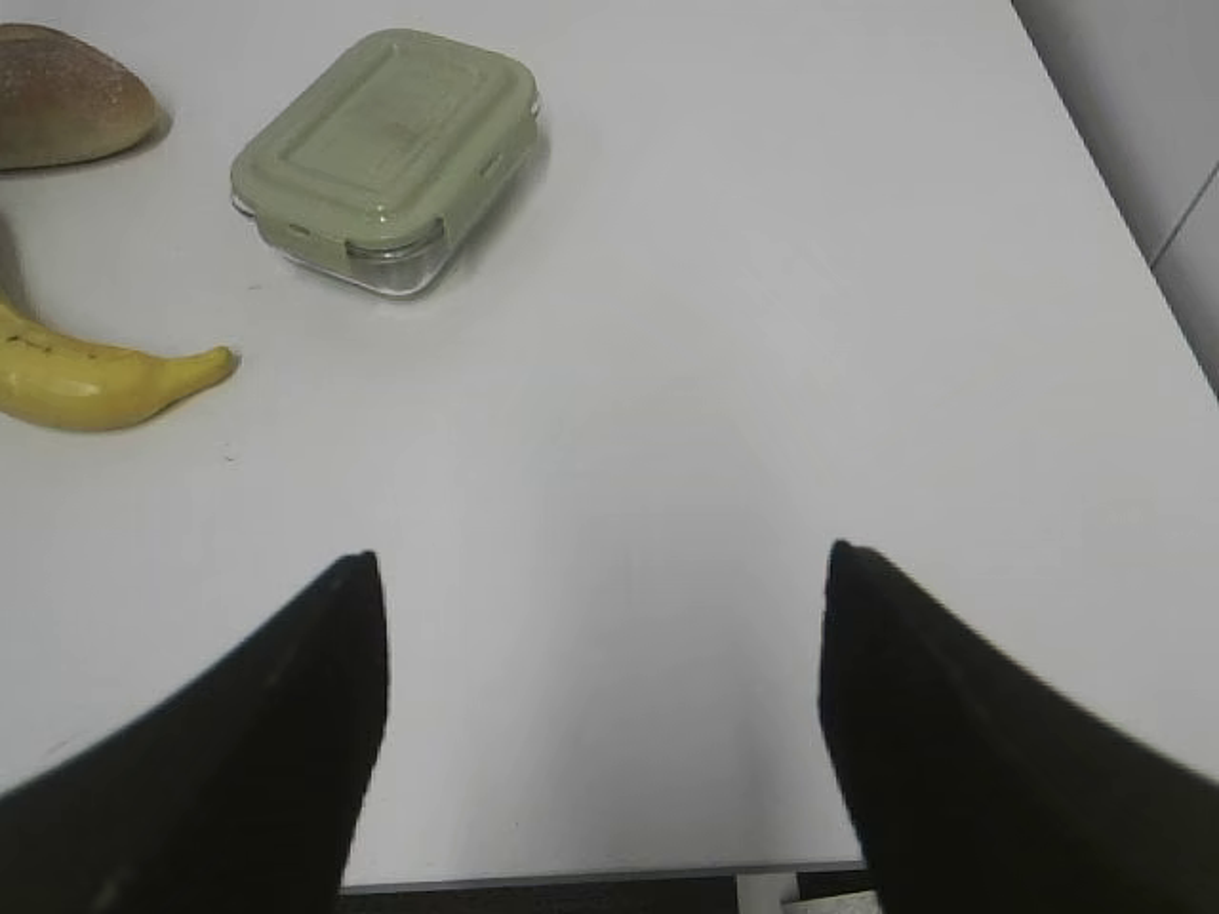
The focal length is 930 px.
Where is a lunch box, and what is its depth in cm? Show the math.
Pixel: (385, 157)
Edges: (309, 87), (482, 222)
Apparent size = sqrt((482 - 309)^2 + (222 - 87)^2) = 219 px
Real size ≈ 10.6 cm
Depth = focal length * real size / apparent size = 930 * 10.6 / 219 = 45.0 cm
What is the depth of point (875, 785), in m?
0.10
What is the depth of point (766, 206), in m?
0.49
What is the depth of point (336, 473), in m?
0.40
